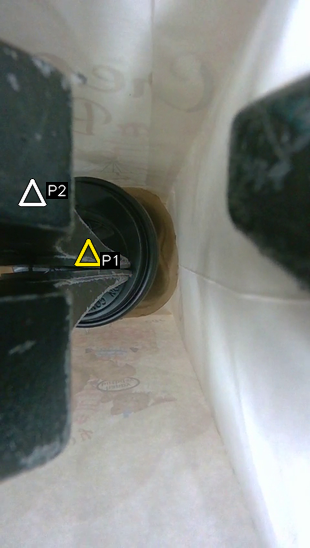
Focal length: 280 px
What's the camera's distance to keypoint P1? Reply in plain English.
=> It's 9.0 cm away.
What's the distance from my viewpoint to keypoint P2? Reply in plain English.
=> The camera is 3.1 cm from keypoint P2.
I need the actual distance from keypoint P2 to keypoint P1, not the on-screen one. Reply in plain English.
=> Best guess: 5.9 cm.
